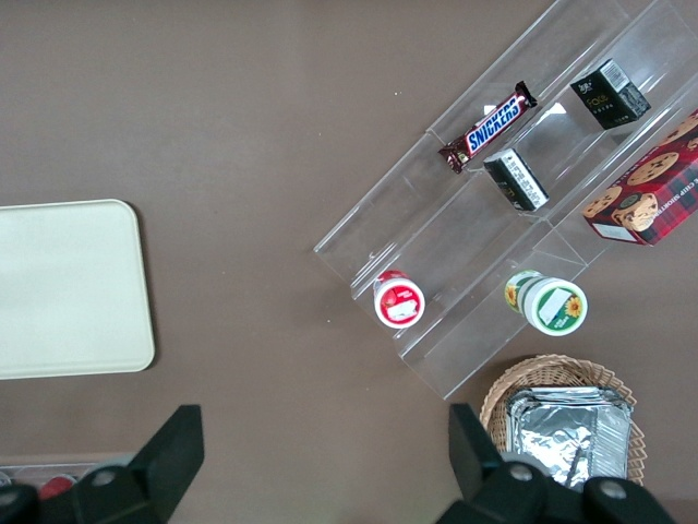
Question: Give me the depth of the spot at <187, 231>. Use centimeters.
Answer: 62.5

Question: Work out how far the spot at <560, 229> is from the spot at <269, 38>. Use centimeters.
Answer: 47.5

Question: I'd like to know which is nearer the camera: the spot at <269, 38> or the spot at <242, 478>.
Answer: spot at <269, 38>

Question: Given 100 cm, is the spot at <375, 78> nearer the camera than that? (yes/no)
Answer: yes

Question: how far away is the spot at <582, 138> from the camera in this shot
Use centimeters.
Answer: 58.9

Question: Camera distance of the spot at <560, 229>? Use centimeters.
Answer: 60.5

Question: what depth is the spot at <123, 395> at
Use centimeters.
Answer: 66.2

